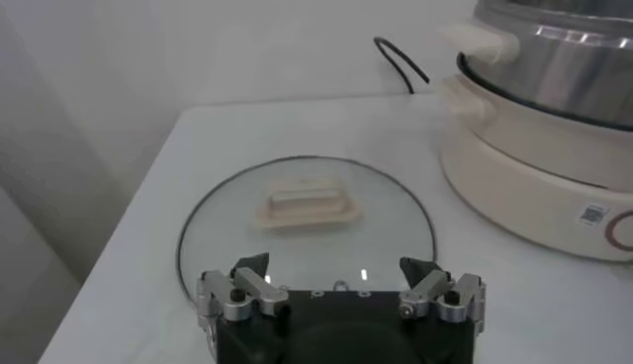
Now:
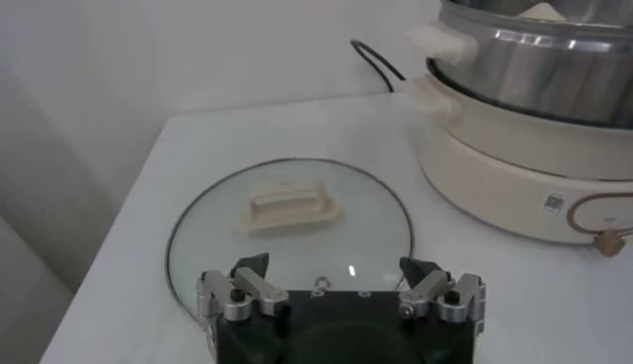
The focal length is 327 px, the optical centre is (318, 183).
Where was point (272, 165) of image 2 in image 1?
[289, 163]
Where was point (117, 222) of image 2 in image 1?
[129, 212]
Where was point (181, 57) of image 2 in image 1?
[201, 50]
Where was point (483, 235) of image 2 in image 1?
[509, 246]
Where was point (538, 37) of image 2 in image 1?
[585, 34]
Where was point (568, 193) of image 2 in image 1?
[609, 206]
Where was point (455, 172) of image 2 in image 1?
[482, 178]
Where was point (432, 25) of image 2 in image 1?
[467, 22]
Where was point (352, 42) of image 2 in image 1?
[376, 39]
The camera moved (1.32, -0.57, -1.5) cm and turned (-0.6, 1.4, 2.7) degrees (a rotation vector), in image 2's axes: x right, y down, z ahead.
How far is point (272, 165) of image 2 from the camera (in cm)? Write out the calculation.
Match in image 1: (289, 163)
Lens distortion: small
Corrected for the turn = (289, 163) rotated by (0.6, -1.4, -2.7) degrees = (280, 161)
Disparity in x = 280 - 272 = 8 px, too small to triangulate
Depth by eye: about 48.5 cm
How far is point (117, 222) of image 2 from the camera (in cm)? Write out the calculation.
Match in image 1: (129, 212)
Lens distortion: small
Corrected for the turn = (129, 212) rotated by (0.6, -1.4, -2.7) degrees = (120, 218)
Disparity in y = 218 - 222 = -4 px, too small to triangulate
Depth by eye: about 41.7 cm
